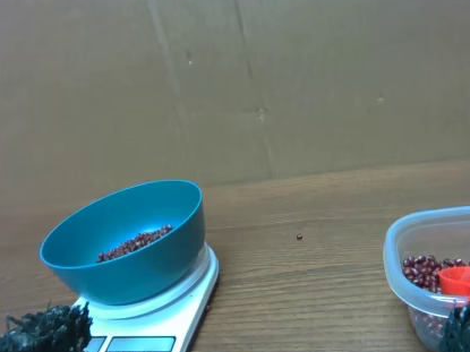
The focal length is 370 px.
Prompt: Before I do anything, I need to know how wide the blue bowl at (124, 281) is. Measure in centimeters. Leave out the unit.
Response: 13.7

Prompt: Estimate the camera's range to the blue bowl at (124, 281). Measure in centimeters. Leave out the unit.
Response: 32.3

